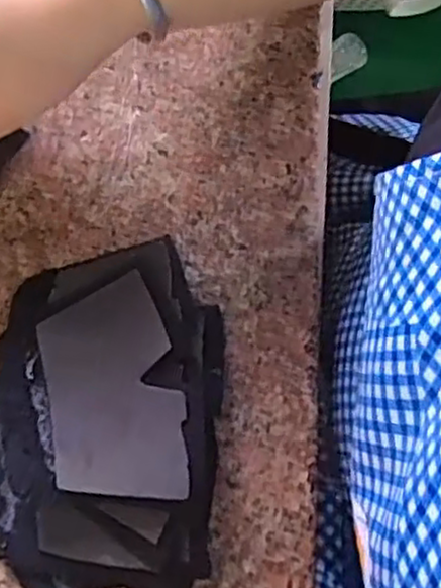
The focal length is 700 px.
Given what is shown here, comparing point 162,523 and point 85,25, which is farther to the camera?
point 162,523

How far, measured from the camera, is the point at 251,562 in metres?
0.323

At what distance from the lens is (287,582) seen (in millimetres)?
324

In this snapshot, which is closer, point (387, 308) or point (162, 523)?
point (387, 308)

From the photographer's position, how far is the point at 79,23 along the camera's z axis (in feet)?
0.861

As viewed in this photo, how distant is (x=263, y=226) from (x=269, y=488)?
0.379 feet

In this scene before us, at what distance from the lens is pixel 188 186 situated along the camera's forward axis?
1.136 feet

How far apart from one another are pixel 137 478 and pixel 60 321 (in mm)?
70

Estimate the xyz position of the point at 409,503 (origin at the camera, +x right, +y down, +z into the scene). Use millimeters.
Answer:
(47, 51, 198)

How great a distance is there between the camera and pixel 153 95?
0.352 m

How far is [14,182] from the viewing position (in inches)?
13.23

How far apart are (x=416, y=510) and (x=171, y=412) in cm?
13.2

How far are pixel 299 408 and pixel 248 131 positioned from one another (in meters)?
0.135

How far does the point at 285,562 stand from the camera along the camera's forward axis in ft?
1.066

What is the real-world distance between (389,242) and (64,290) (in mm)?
155

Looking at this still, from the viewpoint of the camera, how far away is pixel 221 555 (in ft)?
1.057

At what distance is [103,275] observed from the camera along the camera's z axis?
1.063 ft

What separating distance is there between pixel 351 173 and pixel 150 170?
6.72 inches

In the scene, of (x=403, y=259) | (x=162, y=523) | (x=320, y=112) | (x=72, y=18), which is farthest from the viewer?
(x=320, y=112)

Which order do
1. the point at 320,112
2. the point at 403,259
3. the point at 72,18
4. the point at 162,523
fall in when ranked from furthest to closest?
the point at 320,112 → the point at 162,523 → the point at 72,18 → the point at 403,259

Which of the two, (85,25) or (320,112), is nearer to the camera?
(85,25)

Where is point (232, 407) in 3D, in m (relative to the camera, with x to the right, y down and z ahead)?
(0.004, 0.048, 0.332)

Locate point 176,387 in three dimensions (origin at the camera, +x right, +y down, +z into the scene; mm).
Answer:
(-20, 37, 308)
